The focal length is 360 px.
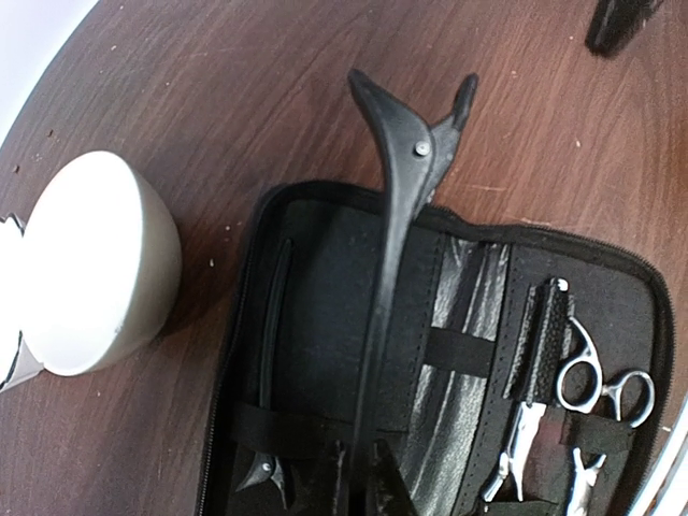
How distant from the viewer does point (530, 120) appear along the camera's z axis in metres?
0.176

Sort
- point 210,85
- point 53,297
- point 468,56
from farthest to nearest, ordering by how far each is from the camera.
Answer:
point 210,85 > point 468,56 > point 53,297

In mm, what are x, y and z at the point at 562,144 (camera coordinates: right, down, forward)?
(117, -69, 170)

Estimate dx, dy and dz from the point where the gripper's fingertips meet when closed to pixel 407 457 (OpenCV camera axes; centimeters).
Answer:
(2.4, 3.3, 5.6)

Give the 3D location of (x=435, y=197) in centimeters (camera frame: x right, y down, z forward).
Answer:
(4.2, -3.6, 17.8)

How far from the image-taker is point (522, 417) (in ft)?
0.459

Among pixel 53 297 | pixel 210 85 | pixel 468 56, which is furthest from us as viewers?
pixel 210 85

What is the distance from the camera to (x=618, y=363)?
13.8cm

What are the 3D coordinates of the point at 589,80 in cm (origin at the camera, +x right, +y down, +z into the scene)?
(14.9, -11.9, 17.4)

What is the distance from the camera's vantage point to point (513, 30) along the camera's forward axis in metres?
0.189

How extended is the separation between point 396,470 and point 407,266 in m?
0.100

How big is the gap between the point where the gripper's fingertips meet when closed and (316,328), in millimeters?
69

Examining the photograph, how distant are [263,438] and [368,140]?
158mm

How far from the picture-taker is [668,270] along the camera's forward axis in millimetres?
146

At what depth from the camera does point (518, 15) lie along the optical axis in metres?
0.191

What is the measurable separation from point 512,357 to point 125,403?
9.02 inches

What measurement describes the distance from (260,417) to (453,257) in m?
0.110

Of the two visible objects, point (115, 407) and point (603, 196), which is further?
point (115, 407)

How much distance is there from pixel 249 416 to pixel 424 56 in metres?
0.219

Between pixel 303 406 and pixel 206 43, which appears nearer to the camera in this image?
pixel 303 406

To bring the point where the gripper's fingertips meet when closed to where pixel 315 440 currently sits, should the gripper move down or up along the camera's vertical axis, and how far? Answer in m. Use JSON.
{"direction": "down", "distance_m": 0.020}

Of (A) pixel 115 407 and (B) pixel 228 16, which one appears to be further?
(B) pixel 228 16

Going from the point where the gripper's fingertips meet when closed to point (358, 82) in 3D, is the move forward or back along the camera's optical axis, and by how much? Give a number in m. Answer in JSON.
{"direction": "back", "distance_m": 0.026}

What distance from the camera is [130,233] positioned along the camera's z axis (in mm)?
135

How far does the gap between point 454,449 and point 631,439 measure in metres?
0.092

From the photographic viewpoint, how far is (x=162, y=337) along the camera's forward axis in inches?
7.64

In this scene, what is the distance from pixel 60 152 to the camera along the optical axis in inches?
10.03
